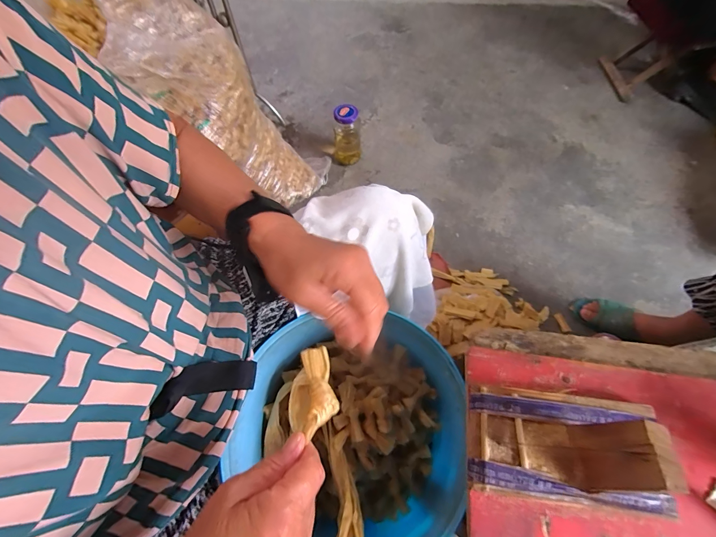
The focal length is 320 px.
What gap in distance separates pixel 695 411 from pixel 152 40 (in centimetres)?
99.7

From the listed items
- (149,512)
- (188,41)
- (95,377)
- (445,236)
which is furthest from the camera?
(445,236)

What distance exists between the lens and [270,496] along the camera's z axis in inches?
8.20

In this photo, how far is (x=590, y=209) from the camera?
3.141 ft

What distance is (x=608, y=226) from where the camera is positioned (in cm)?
93.3

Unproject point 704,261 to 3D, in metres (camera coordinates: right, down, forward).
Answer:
(0.956, -0.019, 0.880)

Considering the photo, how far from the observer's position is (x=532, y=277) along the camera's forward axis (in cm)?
86.0

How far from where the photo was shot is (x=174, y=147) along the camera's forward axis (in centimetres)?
31.9

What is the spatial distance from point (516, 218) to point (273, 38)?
1471 mm

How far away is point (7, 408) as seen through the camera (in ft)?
0.622

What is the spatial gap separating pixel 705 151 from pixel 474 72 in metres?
0.819

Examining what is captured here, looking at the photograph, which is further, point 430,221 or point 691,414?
point 430,221

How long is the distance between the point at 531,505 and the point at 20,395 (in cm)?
38.4

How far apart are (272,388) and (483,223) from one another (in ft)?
2.411

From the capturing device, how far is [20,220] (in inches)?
7.30

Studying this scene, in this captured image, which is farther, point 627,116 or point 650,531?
point 627,116

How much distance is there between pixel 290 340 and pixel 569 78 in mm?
1492

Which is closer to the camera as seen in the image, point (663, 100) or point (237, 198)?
point (237, 198)

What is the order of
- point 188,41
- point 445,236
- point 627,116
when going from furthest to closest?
point 627,116, point 445,236, point 188,41

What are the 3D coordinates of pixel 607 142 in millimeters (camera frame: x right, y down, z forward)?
(842, -424, 1077)

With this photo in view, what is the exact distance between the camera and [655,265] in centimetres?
86.3

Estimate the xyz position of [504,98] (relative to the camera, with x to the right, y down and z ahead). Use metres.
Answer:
(0.563, -0.652, 1.225)

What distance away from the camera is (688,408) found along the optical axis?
30.8cm
